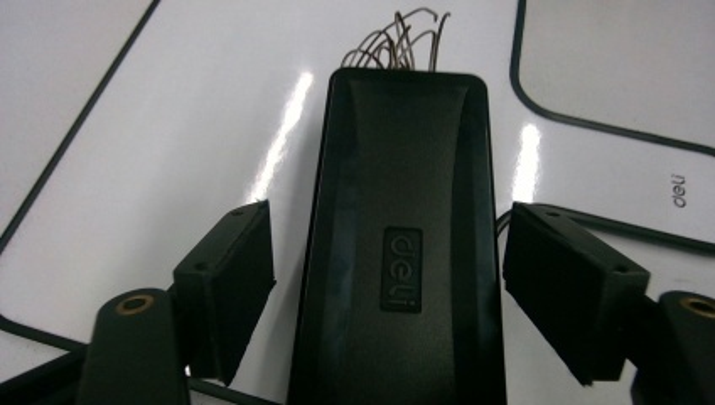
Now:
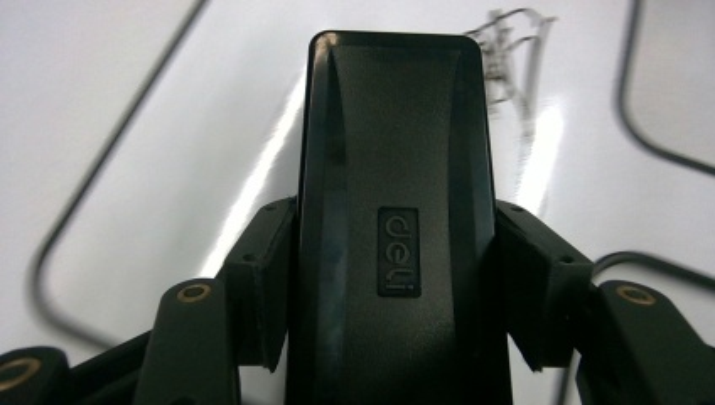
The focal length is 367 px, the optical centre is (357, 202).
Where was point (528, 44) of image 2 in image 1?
[428, 37]
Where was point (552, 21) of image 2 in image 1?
[446, 16]
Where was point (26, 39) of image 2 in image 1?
out of view
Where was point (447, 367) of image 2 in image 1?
moved
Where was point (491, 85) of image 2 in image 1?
hidden
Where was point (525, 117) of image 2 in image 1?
hidden
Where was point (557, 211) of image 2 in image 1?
hidden
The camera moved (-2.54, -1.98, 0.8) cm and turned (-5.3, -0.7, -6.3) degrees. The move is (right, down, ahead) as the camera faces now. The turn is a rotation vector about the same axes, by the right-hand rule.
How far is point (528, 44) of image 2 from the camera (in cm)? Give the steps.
Match in image 1: (428, 37)
Lens distortion: small
With the camera's turn undone = (428, 37) rotated by (5.3, 0.7, 6.3) degrees = (457, 4)
Disparity in x = 457 - 528 = -71 px
Pixels from centre = 457 - 357 = 100 px
Depth = (focal length · move right - pixels from centre · move ahead) / disparity = (367 · (-2.54) - 100 · 0.8) / (-71) = (-932.18 - 80) / (-71) = -1012.18 / (-71) = 14.3 cm
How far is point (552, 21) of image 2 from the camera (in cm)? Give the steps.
Match in image 1: (446, 16)
Lens distortion: small
With the camera's turn undone = (446, 16) rotated by (5.3, 0.7, 6.3) degrees = (479, -18)
Disparity in x = 479 - 552 = -73 px
Pixels from centre = 479 - 357 = 122 px
Depth = (focal length · move right - pixels from centre · move ahead) / disparity = (367 · (-2.54) - 122 · 0.8) / (-73) = (-932.18 - 97.6) / (-73) = -1029.78 / (-73) = 14.1 cm
